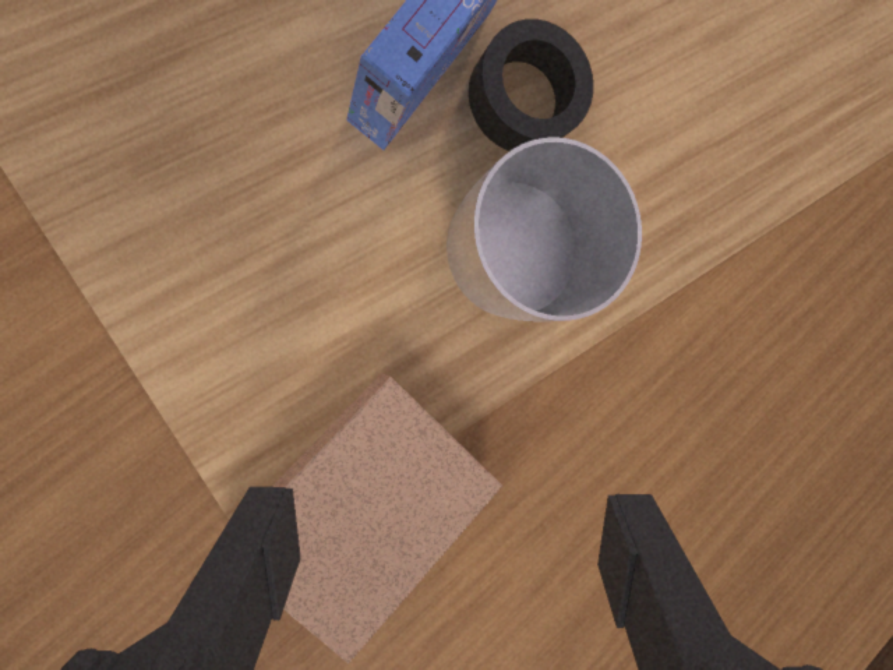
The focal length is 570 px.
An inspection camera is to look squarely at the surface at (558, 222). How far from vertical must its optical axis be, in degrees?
~1°
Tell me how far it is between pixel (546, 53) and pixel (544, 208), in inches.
~2.5 inches
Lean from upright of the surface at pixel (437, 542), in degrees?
~90°
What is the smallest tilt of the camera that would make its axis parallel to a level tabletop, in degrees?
~75°
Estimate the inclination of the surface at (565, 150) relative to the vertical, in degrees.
~2°
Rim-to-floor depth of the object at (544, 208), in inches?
~1.7 inches
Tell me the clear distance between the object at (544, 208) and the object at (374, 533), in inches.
~1.8 inches
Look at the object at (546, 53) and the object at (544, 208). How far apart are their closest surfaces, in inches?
~0.4 inches
